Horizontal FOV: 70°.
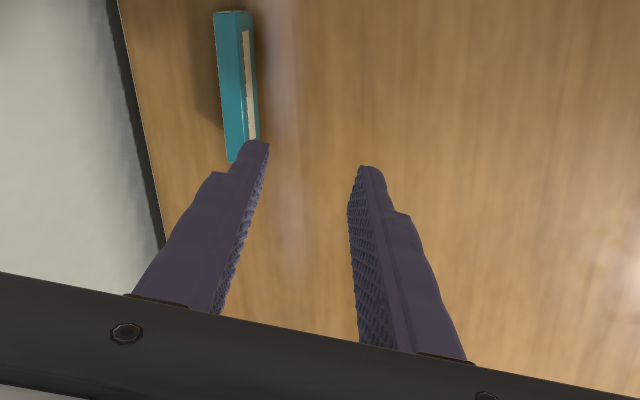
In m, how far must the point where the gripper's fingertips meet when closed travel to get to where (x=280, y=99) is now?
0.08

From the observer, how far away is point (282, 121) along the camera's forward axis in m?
0.28

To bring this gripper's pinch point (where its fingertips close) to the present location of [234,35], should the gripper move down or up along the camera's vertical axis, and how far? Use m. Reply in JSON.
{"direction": "up", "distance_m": 0.072}

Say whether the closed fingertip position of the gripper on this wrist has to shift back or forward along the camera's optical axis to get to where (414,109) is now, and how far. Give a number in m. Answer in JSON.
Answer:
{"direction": "forward", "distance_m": 0.055}

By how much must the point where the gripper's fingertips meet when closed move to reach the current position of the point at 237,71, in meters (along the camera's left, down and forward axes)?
(0.038, -0.056, 0.027)

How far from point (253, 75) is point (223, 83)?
0.03 meters

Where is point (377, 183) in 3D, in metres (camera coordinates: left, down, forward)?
(-0.024, -0.007, 0.186)

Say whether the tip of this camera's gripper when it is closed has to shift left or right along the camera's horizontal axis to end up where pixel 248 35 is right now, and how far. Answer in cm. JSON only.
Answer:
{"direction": "left", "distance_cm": 3.4}

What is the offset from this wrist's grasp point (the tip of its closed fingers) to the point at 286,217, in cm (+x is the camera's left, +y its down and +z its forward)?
(1.7, 2.2, 9.5)

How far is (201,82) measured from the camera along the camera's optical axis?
0.27 metres

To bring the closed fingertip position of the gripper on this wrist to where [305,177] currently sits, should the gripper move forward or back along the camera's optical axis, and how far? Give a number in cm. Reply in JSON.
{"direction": "forward", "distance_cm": 8.1}

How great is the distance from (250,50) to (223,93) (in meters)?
0.03

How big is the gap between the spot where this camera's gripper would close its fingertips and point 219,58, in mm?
82

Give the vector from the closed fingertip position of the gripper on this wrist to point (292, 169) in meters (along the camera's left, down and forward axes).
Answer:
(0.013, -0.009, 0.080)

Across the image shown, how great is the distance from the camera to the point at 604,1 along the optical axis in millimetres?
229

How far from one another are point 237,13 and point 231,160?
0.08 metres

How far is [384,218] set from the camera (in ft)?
0.51

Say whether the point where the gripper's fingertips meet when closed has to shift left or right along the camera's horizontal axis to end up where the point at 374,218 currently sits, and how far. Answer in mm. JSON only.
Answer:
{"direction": "right", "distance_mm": 23}

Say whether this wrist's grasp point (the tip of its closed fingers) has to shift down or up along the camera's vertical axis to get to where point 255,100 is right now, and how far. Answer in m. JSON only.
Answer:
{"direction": "up", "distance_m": 0.048}

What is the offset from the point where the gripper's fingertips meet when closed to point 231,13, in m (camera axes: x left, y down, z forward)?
(0.039, -0.082, 0.016)
